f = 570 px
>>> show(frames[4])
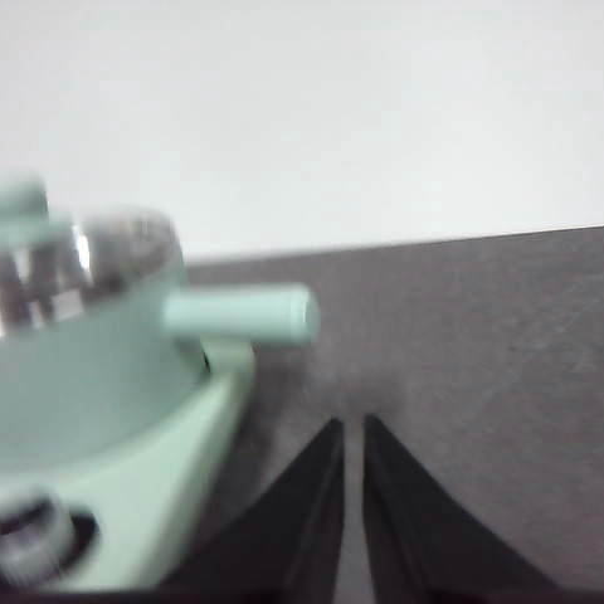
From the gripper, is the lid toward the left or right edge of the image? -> Left.
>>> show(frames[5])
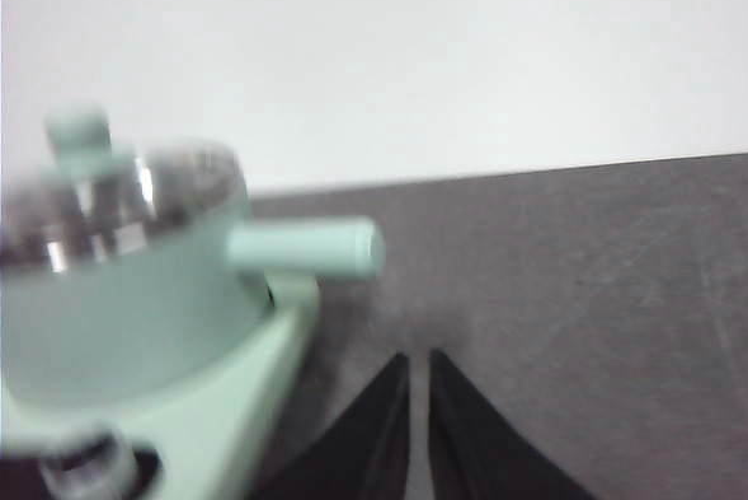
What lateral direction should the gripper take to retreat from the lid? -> Right.
